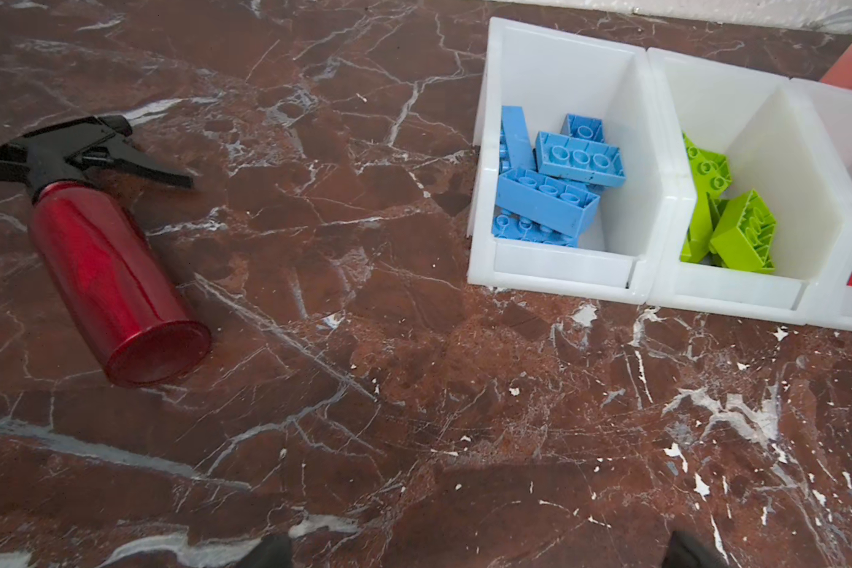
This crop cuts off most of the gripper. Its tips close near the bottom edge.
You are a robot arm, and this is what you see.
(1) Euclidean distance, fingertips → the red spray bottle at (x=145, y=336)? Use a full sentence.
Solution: The red spray bottle is located 0.198 m from the end effector's fingertips.
